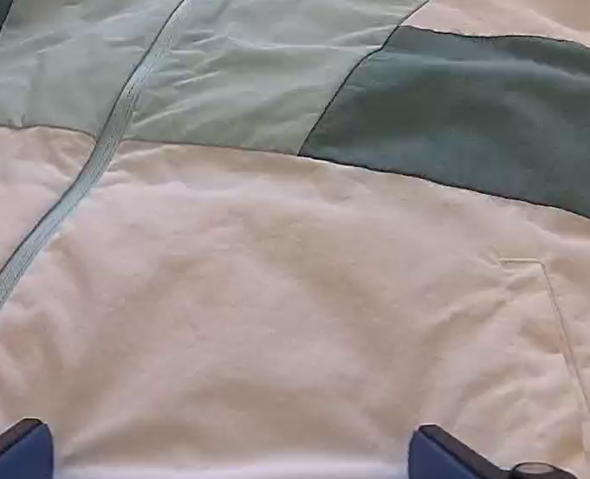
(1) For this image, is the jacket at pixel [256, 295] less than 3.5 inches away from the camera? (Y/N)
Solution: N
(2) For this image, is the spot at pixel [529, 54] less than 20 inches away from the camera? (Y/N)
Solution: Y
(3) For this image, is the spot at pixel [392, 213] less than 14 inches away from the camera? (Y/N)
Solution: Y
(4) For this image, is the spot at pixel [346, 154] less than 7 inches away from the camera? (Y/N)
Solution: N
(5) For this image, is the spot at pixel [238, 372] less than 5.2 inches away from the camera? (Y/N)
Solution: N
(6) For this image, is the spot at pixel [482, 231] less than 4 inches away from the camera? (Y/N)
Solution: N
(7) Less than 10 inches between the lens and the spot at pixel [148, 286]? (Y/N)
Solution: Y
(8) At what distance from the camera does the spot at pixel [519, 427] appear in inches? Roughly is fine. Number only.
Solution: 6
